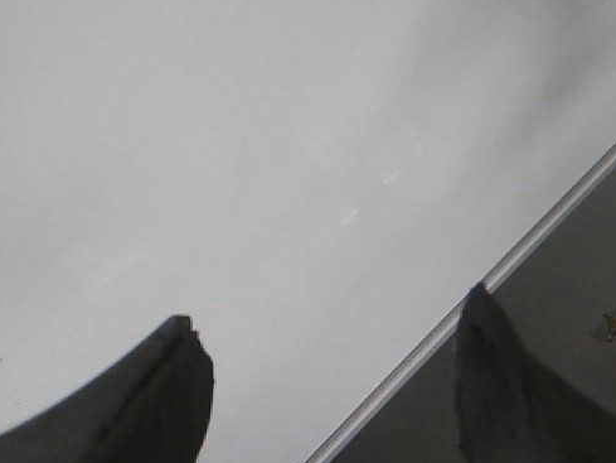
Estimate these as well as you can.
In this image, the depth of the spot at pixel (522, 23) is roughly 400 mm.
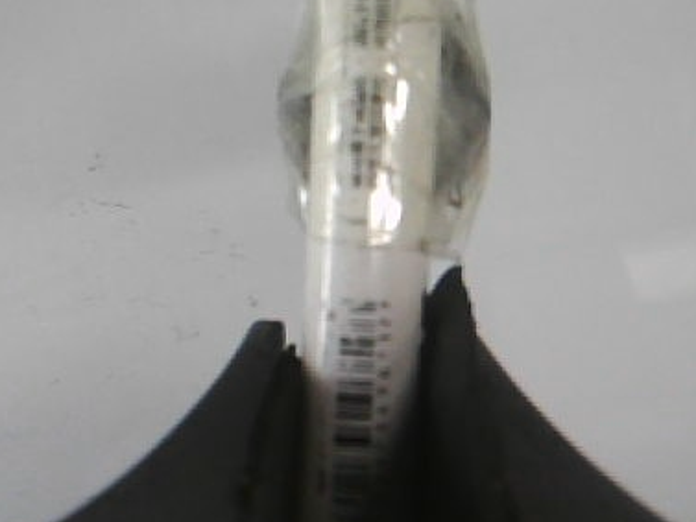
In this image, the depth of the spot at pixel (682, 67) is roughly 248 mm.
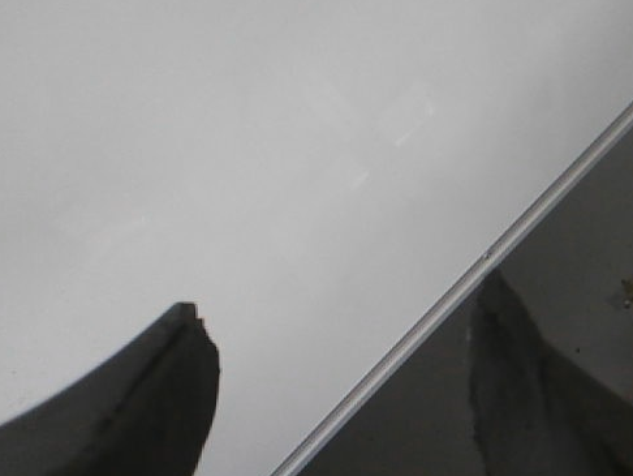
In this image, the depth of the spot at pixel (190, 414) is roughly 105 mm.
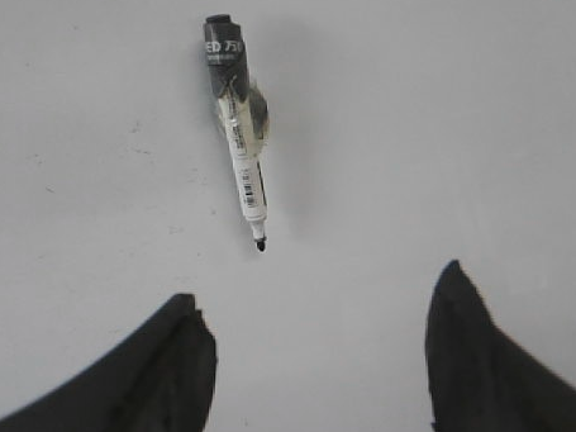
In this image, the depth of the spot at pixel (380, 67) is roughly 348 mm.
